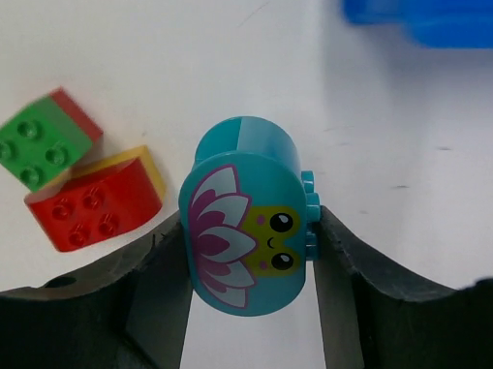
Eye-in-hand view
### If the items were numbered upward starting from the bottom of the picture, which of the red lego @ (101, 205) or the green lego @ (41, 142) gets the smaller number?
the red lego

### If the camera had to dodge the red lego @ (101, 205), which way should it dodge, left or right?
right

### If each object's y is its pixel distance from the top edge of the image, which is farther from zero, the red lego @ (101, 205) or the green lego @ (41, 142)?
the red lego

